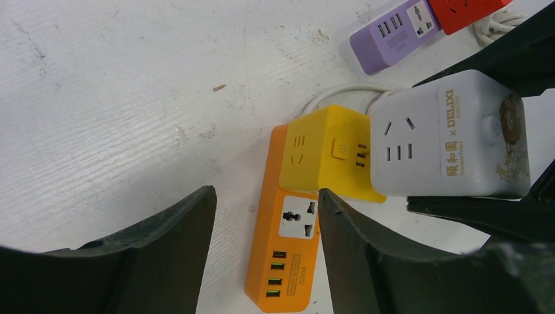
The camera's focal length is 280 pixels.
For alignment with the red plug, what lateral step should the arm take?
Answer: 7.8 in right
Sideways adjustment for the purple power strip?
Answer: 5.3 in right
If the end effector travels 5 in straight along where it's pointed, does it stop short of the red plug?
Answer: Yes
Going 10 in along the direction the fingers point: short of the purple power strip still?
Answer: No
